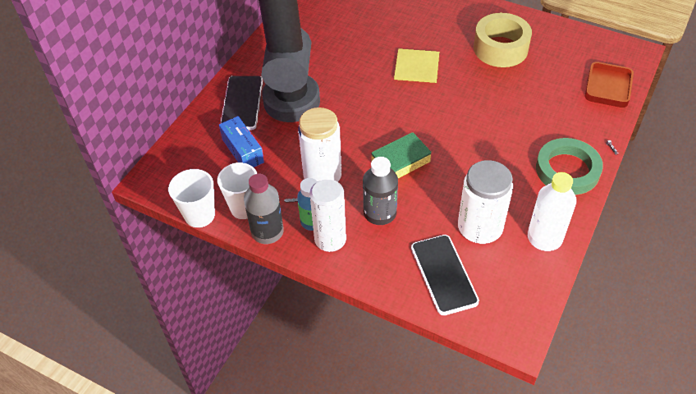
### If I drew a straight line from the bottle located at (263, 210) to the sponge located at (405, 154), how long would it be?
approximately 1.0 ft

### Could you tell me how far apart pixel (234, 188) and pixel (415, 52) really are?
approximately 1.6 ft

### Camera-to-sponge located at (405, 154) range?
approximately 4.5 ft

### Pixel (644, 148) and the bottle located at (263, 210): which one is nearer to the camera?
the bottle located at (263, 210)

